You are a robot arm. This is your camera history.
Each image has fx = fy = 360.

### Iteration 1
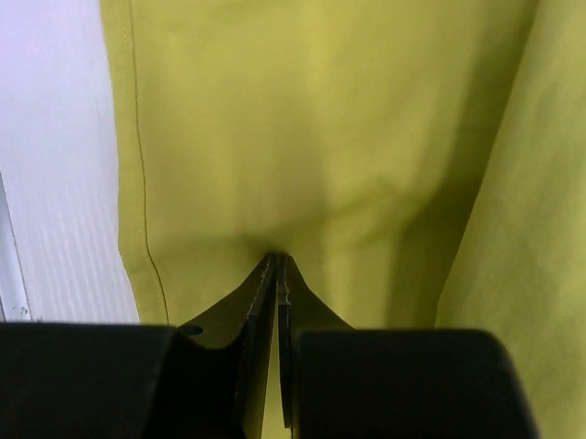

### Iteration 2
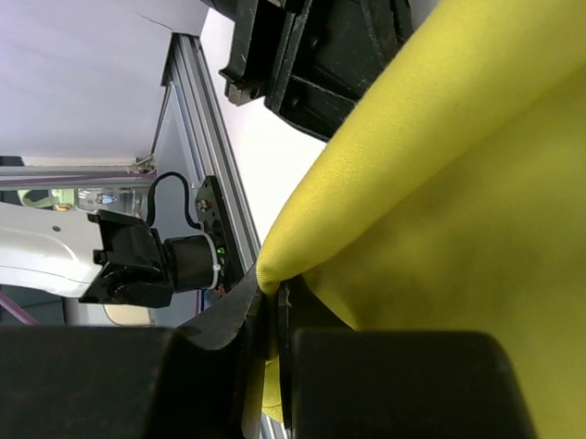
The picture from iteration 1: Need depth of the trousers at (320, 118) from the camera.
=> Roughly 136 mm
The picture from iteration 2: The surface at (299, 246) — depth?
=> Roughly 111 mm

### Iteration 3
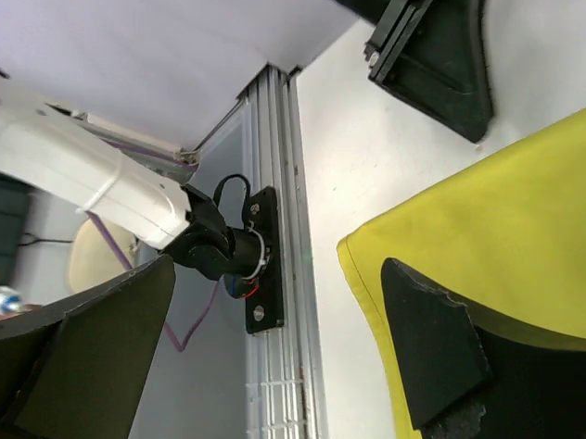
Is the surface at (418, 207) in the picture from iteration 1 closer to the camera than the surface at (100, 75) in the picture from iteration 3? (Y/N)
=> Y
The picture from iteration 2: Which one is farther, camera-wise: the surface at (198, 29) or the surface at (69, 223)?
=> The surface at (198, 29)
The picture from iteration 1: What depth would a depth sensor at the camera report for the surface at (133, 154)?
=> Roughly 143 mm
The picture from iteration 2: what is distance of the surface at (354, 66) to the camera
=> Roughly 157 mm
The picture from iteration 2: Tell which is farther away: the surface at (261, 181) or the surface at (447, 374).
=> The surface at (261, 181)
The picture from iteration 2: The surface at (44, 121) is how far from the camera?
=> Roughly 561 mm
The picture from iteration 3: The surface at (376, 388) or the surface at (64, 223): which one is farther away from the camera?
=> The surface at (64, 223)
